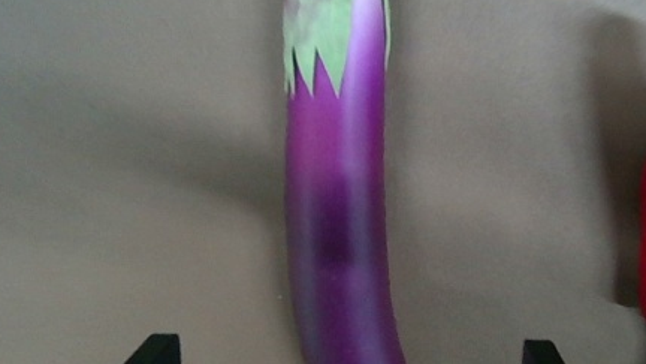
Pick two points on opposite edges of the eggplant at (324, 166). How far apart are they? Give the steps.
Real size ≈ 3.6 cm
Opposite edges: (286, 169), (383, 162)
Apparent size = √((383 - 286)² + (169 - 162)²) = 97 px
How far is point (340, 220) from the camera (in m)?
0.214
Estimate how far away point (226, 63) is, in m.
0.230
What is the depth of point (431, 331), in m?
0.266
